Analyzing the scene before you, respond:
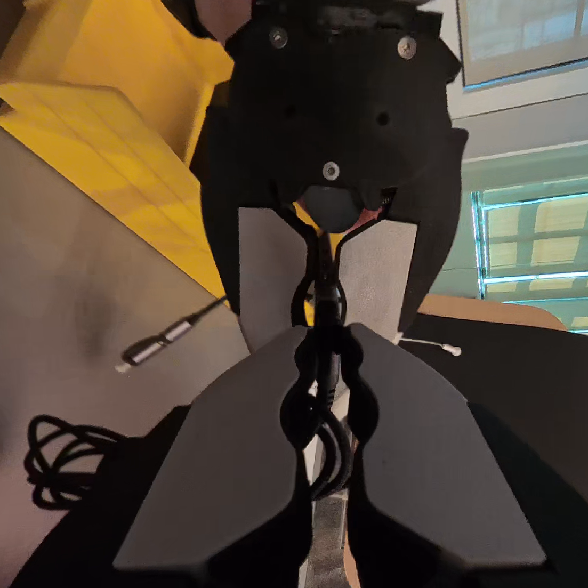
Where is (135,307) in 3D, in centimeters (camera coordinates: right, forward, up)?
(-12.1, 35.1, -1.5)

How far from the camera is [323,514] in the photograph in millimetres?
2374

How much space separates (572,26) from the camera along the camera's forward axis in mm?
2827

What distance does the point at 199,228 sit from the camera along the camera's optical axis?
1.050 ft

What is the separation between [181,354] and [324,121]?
0.287m

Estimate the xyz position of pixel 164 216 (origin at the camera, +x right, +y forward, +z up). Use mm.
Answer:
(-86, 318, 49)

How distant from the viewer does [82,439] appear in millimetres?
288

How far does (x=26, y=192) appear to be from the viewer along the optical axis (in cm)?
28.8

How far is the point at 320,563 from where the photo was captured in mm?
2283

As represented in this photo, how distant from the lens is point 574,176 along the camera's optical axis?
321.7cm

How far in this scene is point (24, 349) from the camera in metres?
0.273

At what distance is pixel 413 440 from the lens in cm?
8.1

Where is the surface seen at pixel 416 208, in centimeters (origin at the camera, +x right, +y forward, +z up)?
(4.4, 15.3, 2.8)
